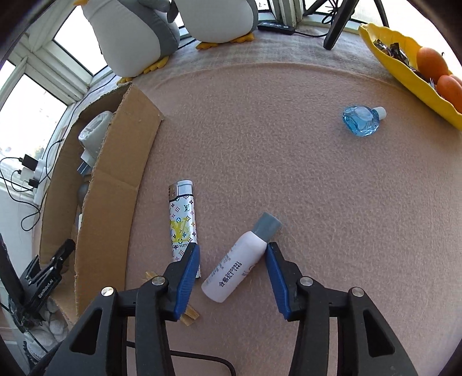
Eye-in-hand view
For the lighter at pixel (181, 221) to get to the pink cloth at pixel (303, 179), it must be dragged across the image to the right.
Along the image's vertical axis, the pink cloth at pixel (303, 179) is displaced from the white bottle at pixel (235, 264) in this direction: up.
Seen from the camera, the offset of the white bottle at pixel (235, 264) from the lighter at pixel (181, 221) is 4.2 centimetres right, 2.4 centimetres down and 2.8 centimetres back.
